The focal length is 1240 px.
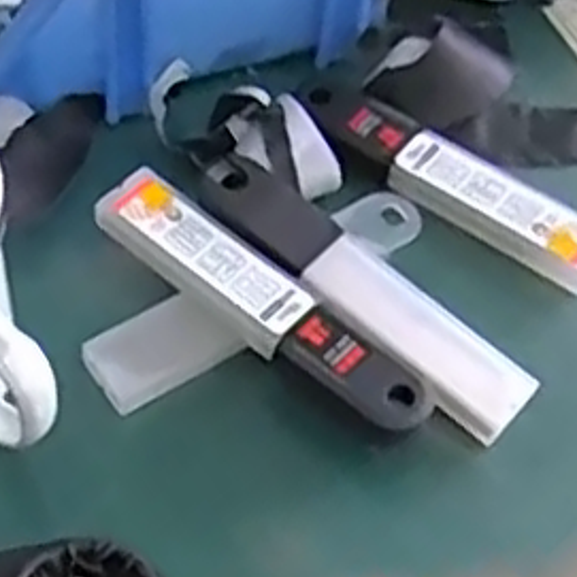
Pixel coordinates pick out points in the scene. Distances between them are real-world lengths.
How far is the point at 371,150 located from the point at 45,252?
0.126 m

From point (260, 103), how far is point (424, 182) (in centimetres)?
6.7

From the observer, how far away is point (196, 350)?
0.401 meters

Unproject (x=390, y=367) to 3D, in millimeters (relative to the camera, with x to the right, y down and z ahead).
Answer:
(31, 24, 386)

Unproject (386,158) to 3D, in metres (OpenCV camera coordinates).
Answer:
(0.035, -0.047, 0.456)

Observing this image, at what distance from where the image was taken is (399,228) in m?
0.436

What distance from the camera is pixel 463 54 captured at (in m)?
0.483

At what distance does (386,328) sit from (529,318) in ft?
0.188

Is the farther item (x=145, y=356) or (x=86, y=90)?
(x=86, y=90)

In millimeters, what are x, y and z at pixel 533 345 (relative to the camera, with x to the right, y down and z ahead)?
(81, 19, 417)

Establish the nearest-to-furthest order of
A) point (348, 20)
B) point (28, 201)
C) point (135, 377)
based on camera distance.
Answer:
point (135, 377) → point (28, 201) → point (348, 20)

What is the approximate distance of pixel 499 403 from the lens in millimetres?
396

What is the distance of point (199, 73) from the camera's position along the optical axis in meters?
0.478

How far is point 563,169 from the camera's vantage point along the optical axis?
474 mm

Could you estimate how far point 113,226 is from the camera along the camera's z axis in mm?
411

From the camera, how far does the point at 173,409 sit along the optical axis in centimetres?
40.0

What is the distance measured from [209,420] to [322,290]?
5.6 centimetres

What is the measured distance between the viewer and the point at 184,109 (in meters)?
0.481

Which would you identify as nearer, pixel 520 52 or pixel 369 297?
pixel 369 297

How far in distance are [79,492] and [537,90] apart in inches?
9.65

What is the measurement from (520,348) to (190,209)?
11.9cm

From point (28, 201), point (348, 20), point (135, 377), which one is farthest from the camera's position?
point (348, 20)

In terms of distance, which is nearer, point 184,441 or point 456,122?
point 184,441
